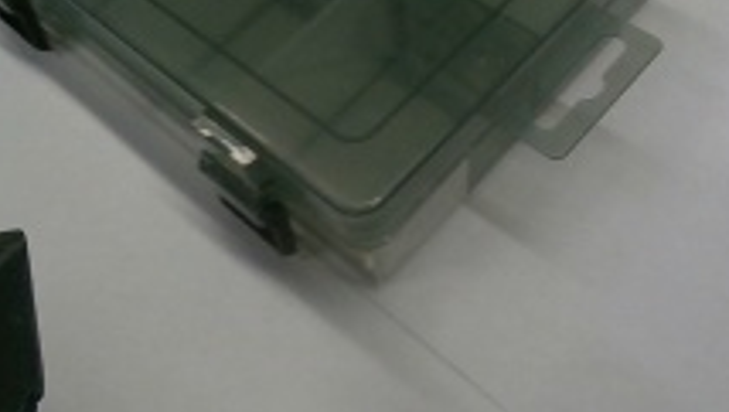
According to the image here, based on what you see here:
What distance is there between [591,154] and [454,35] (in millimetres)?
50

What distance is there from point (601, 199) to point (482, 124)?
53mm

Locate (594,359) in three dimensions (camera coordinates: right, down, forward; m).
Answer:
(0.056, 0.037, 0.181)

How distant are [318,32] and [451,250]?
6.6 cm

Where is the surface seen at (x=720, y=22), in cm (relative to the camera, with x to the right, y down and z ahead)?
(10.4, -5.4, 22.1)

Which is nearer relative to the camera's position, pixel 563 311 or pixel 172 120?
pixel 563 311

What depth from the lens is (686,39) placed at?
220 millimetres

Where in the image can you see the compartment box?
(332, 1)

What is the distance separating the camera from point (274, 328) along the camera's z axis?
194mm

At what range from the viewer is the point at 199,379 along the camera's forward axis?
0.190m

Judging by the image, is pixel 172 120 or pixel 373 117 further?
pixel 172 120

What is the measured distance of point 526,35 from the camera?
170 millimetres

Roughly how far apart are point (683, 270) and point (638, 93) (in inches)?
2.13

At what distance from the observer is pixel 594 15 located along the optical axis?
179mm

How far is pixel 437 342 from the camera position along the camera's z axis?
0.188 metres

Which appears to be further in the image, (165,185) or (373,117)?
(165,185)

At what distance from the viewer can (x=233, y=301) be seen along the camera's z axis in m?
0.199

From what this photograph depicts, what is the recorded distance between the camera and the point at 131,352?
0.643 ft
